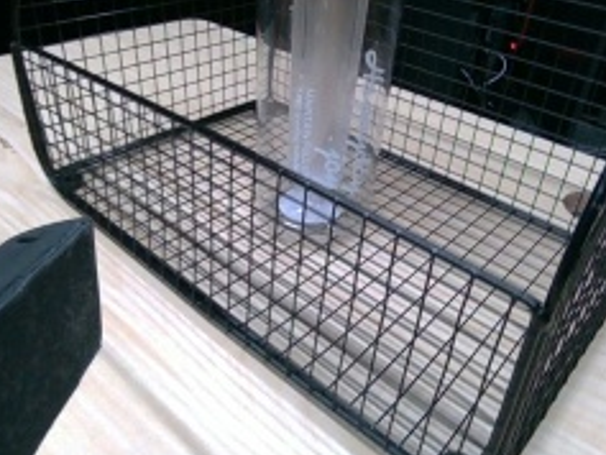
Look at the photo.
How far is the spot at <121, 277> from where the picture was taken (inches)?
approx. 12.0 inches

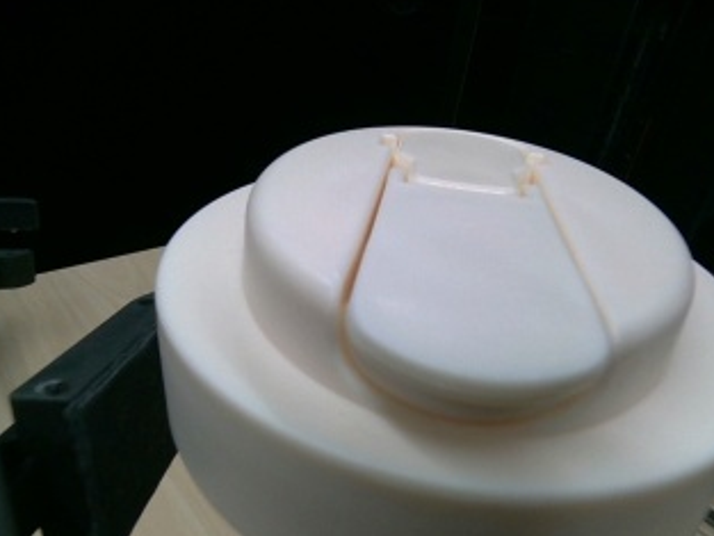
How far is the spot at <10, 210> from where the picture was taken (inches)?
approx. 15.6 inches

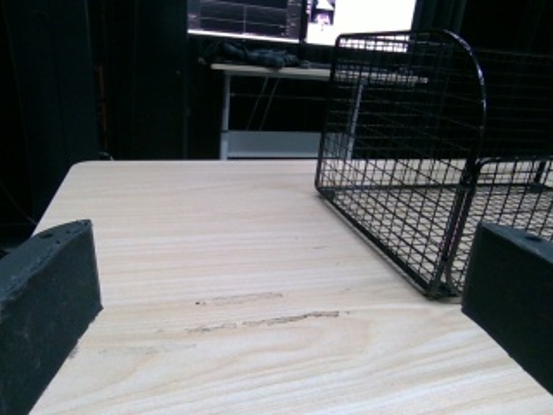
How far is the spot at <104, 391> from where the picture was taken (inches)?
approx. 6.6 inches

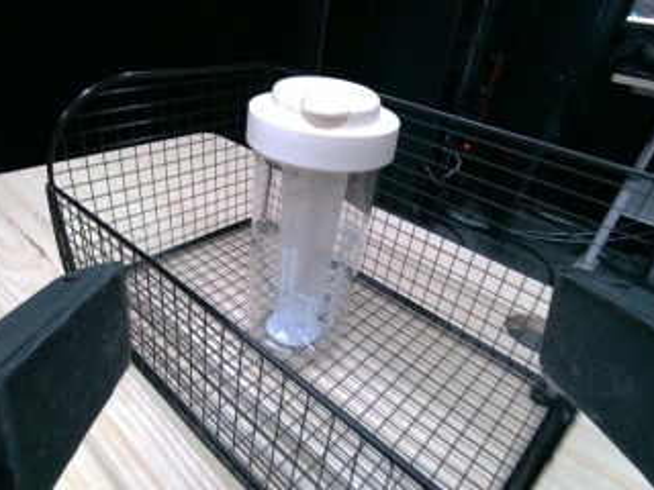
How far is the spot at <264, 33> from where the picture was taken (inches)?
approx. 54.7 inches

